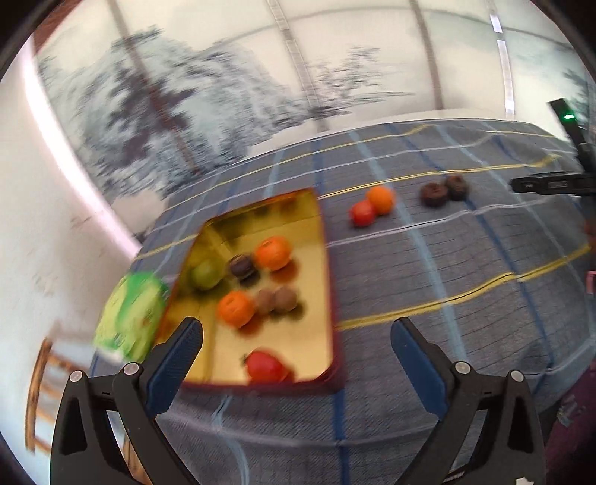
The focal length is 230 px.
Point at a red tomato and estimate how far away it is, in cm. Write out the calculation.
Location: (363, 214)
Edges: (358, 202), (367, 225)
Apparent size = √((367 − 358)² + (225 − 202)²) = 25 px
Real size ≈ 3.0 cm
Distance from the camera = focal length × real size / apparent size = 230 × 3.0 / 25 = 27.6 cm
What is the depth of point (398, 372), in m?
0.151
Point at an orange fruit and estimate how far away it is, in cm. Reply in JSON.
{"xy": [379, 196], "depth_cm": 26.5}
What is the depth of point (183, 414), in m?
0.166
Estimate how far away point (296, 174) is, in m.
0.458
